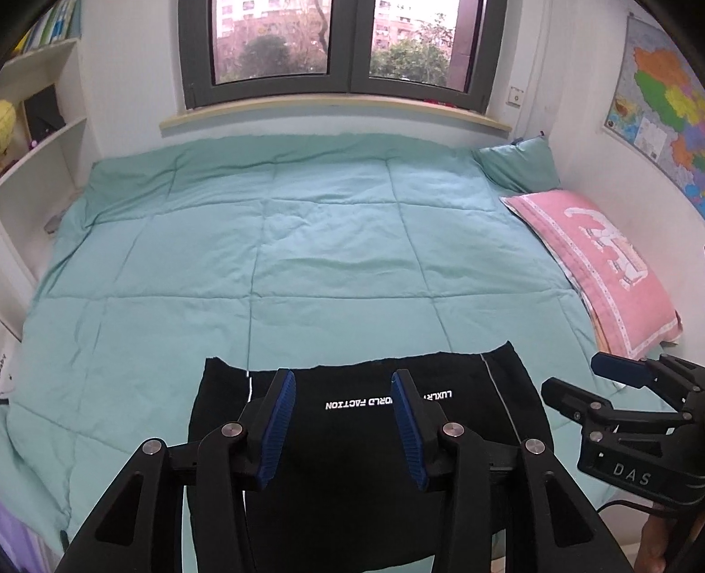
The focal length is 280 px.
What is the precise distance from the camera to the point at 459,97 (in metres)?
0.91

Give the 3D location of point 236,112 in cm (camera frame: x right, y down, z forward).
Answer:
(-39.1, -60.1, 77.1)

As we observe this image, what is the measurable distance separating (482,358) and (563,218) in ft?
2.00

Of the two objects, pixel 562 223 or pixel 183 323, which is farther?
pixel 562 223

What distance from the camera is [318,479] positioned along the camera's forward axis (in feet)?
0.96

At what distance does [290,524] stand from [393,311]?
1.395ft

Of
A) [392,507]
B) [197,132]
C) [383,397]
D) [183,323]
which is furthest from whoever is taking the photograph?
[197,132]

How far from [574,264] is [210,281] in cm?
96.1

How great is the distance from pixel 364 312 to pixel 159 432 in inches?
17.52

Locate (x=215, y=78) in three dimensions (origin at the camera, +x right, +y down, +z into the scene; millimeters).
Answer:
(-487, -760, 712)

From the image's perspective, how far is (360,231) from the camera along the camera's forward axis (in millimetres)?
692

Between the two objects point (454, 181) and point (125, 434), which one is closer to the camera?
point (125, 434)

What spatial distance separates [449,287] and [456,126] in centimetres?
73.4

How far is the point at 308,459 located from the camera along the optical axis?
309mm

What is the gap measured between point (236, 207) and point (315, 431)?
0.62 m

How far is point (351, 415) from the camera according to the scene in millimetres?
348

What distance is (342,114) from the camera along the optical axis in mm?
848

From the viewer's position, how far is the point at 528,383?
1.292 feet

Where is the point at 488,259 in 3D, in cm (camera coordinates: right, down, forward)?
(35.0, -7.2, 66.3)

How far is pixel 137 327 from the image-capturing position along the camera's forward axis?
1.522 feet

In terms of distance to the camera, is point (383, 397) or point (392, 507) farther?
point (383, 397)

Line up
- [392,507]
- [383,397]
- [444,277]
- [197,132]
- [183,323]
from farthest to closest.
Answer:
[197,132] → [444,277] → [183,323] → [383,397] → [392,507]

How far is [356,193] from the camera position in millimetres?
796
